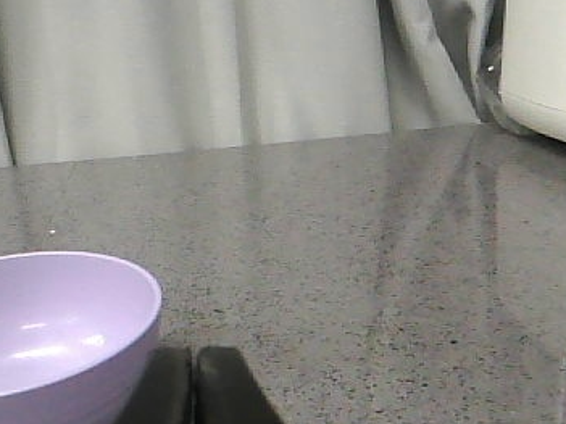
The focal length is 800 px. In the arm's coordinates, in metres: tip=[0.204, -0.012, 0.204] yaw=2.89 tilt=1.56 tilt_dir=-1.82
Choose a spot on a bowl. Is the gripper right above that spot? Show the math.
Bowl: pixel (0, 353)
Spot straight below the gripper: below the image
Error right in the image ≈ -0.095 m
Error up in the image ≈ 0.235 m
Image right, in the arm's axes = (cos(yaw), sin(yaw)) = (cos(2.89), sin(2.89)) = (-0.969, 0.249)
Image up, in the arm's axes = (-sin(yaw), cos(yaw)) = (-0.249, -0.969)
Move = error right × image right + error up × image up = -0.095 × (-0.969, 0.249) + 0.235 × (-0.249, -0.969) = (0.034, -0.251) m
Target = tip + move = (0.204, -0.012) + (0.034, -0.251) = (0.238, -0.263) m
Length of the move = √(0.034² + (-0.251)²) = 0.253 m
Lined up (within 0.02 m)? 0.253 ≥ 0.02, so no
